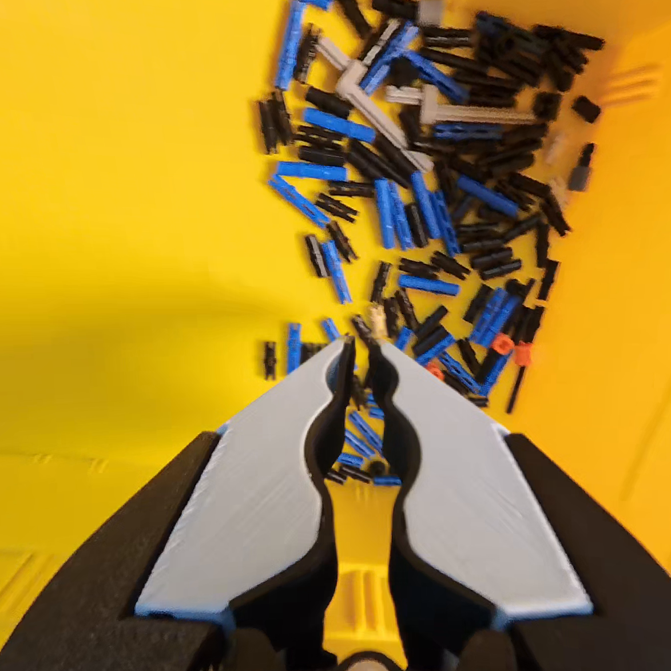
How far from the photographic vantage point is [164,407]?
0.200 meters

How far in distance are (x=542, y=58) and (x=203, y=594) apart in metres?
0.183

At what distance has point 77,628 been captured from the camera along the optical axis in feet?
0.195

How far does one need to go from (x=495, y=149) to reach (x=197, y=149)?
0.104m

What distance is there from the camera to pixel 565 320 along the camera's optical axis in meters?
0.171

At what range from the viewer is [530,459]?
0.085m

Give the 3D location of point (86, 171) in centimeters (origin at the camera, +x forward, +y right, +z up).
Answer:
(17.4, -8.4, 5.3)

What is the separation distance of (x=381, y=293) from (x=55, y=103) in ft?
0.405

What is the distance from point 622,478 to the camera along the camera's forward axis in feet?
0.420

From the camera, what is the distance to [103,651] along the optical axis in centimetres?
5.6

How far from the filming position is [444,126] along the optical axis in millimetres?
163

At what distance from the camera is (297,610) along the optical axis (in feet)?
0.215

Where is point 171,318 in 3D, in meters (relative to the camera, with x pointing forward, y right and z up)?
(0.188, -0.063, 0.004)

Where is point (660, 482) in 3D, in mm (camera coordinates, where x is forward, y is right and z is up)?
(115, 89, -41)

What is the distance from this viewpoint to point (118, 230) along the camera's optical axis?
0.179 m
